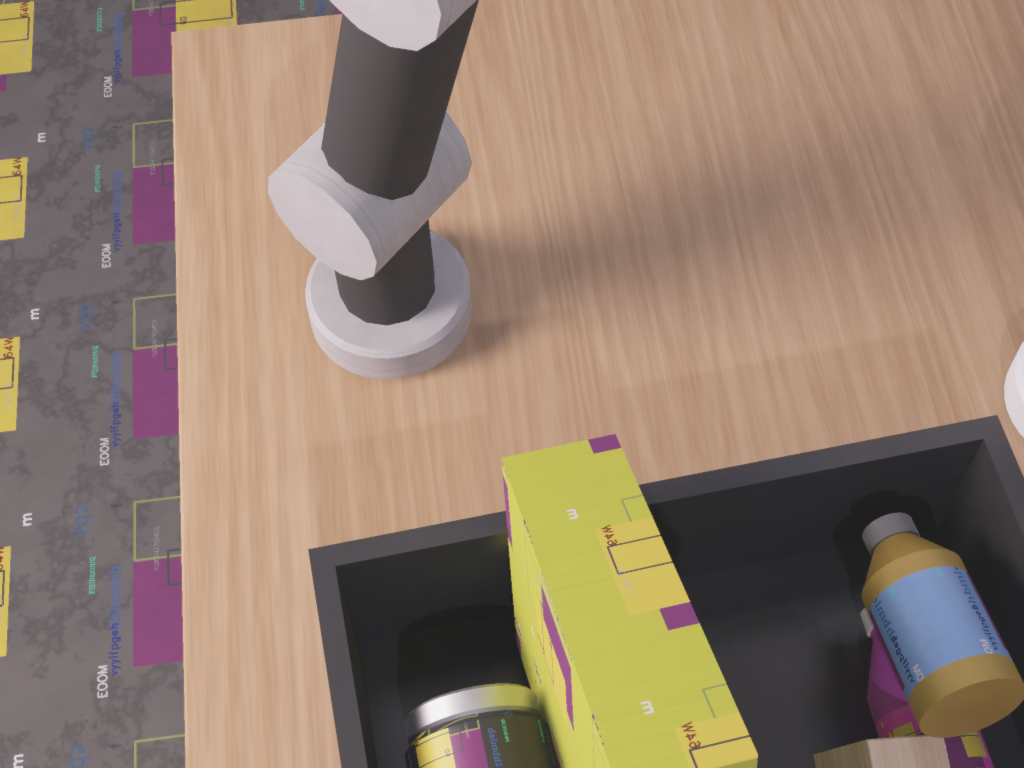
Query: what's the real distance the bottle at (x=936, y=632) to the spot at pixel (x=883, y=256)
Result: around 358 mm
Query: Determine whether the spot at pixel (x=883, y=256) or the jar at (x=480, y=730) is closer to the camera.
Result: the jar at (x=480, y=730)
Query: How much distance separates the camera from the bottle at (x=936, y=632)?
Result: around 808 mm
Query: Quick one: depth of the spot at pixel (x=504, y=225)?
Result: around 1106 mm
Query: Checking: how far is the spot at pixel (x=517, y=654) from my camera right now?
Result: around 937 mm
